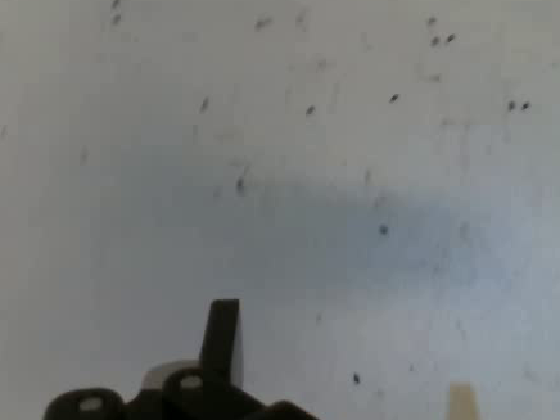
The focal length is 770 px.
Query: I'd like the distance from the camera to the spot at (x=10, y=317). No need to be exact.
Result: It's about 30 centimetres away.
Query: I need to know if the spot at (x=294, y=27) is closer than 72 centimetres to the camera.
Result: yes
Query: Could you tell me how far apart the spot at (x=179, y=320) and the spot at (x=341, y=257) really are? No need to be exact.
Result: approx 7 centimetres
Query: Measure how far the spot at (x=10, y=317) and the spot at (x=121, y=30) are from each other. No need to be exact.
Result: About 13 centimetres.
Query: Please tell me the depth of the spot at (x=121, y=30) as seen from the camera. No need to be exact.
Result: Maybe 32 centimetres.
